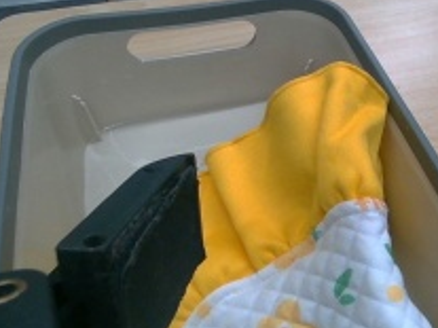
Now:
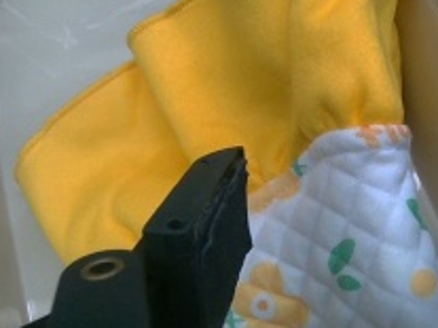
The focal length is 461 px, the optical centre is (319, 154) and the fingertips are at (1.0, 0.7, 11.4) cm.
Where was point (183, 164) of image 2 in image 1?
[232, 239]
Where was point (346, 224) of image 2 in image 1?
[347, 260]
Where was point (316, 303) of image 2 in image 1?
[323, 324]
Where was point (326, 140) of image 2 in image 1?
[337, 209]
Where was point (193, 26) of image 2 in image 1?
[250, 150]
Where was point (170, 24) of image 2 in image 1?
[235, 148]
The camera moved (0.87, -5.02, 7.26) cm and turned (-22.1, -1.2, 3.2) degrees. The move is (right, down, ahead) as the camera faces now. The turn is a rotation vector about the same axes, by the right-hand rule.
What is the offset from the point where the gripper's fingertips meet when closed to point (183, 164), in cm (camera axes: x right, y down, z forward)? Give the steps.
Match in image 1: (232, 239)
Lens distortion: small
Corrected for the turn = (232, 239) rotated by (22.1, 1.2, -3.2) degrees = (242, 64)
Parallax in y = 64 - 164 = -100 px
Pixels from centre = 64 - 154 = -90 px
Depth = (focal length * move down - pixels from centre * move ahead) / parallax = (461 * (-5.02) - (-90) * 7.26) / (-100) = (-2314.22 - (-653.4)) / (-100) = -1660.82 / (-100) = 16.6 cm
Right of the camera = (x - centre x) * depth / focal length = (183 - 319) * 16.6 / 461 = -4.9 cm
Down from the camera = (y - centre y) * depth / focal length = (164 - 154) * 16.6 / 461 = 0.4 cm
From the fingertips = (right, down, depth) - fingertips = (-4.9, 0.4, 16.6) - (1.0, 0.7, 11.4) = (-5.9, -0.3, 5.2) cm
Is that point where the fingertips would close? no
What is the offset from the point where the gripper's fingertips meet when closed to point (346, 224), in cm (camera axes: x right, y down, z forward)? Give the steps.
Match in image 1: (347, 260)
Lens distortion: small
Corrected for the turn = (347, 260) rotated by (22.1, 1.2, -3.2) degrees = (357, 78)
Parallax in y = 78 - 224 = -146 px
Pixels from centre = 78 - 154 = -76 px
Depth = (focal length * move down - pixels from centre * move ahead) / parallax = (461 * (-5.02) - (-76) * 7.26) / (-146) = (-2314.22 - (-551.76)) / (-146) = -1762.46 / (-146) = 12.1 cm
Right of the camera = (x - centre x) * depth / focal length = (346 - 319) * 12.1 / 461 = 0.7 cm
Down from the camera = (y - centre y) * depth / focal length = (224 - 154) * 12.1 / 461 = 1.8 cm
From the fingertips = (right, down, depth) - fingertips = (0.7, 1.8, 12.1) - (1.0, 0.7, 11.4) = (-0.3, 1.1, 0.7) cm
Is that point where the fingertips would close? maybe
